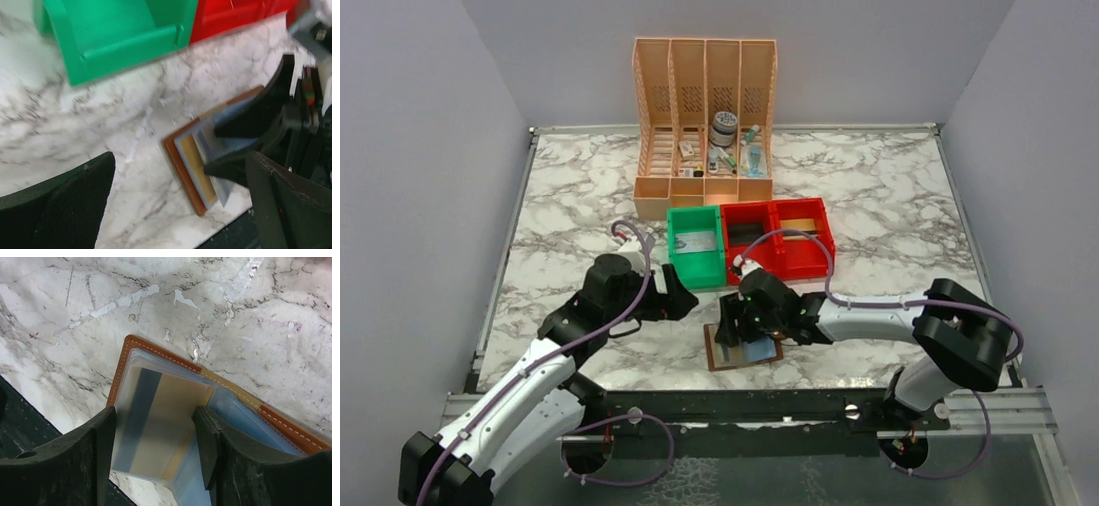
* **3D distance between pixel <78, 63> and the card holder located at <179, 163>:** 15 centimeters
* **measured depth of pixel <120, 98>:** 25 centimeters
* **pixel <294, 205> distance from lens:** 8 centimeters
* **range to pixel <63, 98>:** 23 centimeters
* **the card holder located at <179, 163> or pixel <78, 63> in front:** Pixel <78, 63>
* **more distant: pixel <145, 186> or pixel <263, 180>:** Pixel <145, 186>
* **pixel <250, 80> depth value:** 34 centimeters
